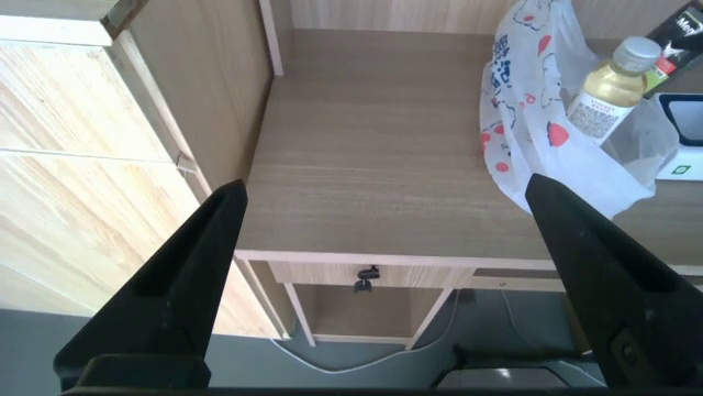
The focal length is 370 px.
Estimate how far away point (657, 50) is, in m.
0.379
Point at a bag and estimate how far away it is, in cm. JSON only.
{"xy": [540, 65], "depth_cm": 44.8}
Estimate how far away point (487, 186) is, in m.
0.496
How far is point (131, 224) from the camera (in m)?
0.497
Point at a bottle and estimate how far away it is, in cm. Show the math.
Pixel: (609, 97)
Opposite edges: (597, 69), (636, 102)
Apparent span = sqrt((636 - 597)**2 + (102 - 69)**2) = 51 px
Real span ~ 5.7 cm
Depth = focal length * real span / apparent span = 370 * 5.7 / 51 = 41.4 cm
